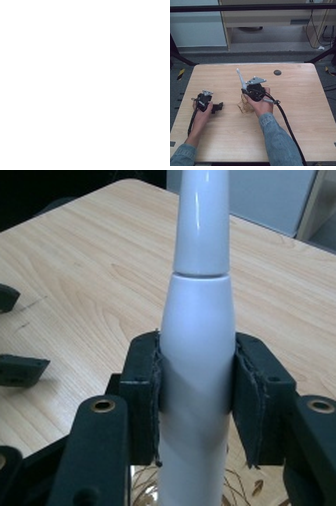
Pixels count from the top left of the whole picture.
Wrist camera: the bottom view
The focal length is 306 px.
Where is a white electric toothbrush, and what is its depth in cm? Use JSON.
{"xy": [198, 310], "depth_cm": 8.6}
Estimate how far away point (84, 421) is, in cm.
6.4
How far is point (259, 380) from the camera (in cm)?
7.7
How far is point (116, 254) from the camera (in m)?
0.35
